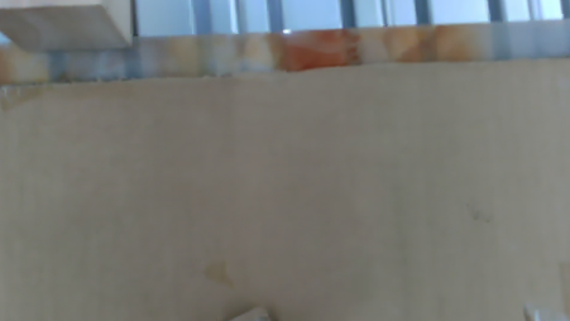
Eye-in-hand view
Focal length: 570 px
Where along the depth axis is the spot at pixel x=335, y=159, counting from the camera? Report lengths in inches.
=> Maybe 11.9 in.
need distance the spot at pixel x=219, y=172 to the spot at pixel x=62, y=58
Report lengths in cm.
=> 10.6 cm
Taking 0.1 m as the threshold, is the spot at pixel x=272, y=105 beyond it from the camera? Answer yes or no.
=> Yes.
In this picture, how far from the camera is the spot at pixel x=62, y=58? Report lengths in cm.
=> Maybe 30.8 cm.
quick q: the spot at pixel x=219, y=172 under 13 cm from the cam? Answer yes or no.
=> No.
